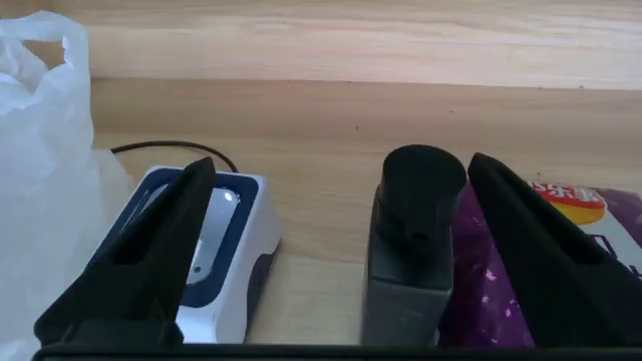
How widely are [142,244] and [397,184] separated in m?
0.095

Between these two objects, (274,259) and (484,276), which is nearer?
(484,276)

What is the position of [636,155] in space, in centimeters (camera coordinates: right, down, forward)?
(34.8, -2.7, 35.2)

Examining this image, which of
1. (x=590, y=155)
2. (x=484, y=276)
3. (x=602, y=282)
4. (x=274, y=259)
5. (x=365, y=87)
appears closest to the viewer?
(x=602, y=282)

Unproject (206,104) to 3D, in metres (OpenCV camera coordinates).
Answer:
(-0.157, -0.106, 0.459)

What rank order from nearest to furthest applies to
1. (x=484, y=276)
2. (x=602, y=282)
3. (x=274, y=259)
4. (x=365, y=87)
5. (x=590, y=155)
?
(x=602, y=282)
(x=484, y=276)
(x=274, y=259)
(x=590, y=155)
(x=365, y=87)

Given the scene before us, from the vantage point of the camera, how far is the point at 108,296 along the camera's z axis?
68mm

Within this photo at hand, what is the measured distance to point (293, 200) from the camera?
0.321 m

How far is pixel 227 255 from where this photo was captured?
0.197 metres

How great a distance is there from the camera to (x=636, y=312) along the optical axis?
0.210ft

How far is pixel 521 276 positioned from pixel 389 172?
6.3cm

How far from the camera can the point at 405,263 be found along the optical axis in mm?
146

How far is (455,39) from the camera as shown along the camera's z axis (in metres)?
0.391

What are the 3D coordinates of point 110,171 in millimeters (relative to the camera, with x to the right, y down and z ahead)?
(-147, -6, 232)

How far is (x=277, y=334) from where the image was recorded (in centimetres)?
22.5

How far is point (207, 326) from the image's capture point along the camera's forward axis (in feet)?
0.562

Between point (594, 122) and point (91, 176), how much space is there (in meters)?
0.519

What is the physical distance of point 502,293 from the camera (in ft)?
0.573

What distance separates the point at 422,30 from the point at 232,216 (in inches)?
12.75

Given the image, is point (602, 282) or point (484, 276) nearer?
point (602, 282)

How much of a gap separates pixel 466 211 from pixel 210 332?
17.8 cm

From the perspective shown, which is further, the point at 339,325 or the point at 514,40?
the point at 514,40

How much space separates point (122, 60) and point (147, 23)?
0.079 m
